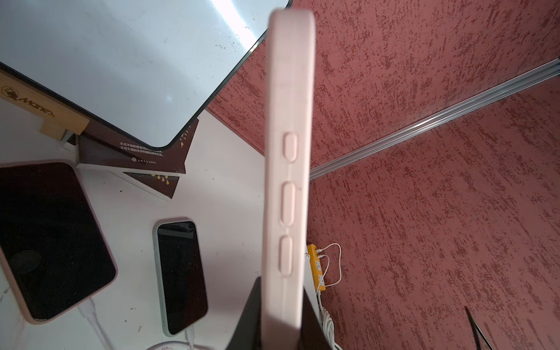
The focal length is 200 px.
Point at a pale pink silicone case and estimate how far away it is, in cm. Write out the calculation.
Position in the image: (290, 40)
Edges: (265, 178), (308, 179)
Span in the image = sqrt((308 - 265)^2 + (179 - 178)^2) = 43 px
Physical span ≈ 1.1 cm
Depth = focal length * physical span / span in the image = 200 * 1.1 / 43 = 5.1 cm
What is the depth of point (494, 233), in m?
0.58
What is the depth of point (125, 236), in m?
0.27
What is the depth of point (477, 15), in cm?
46.4
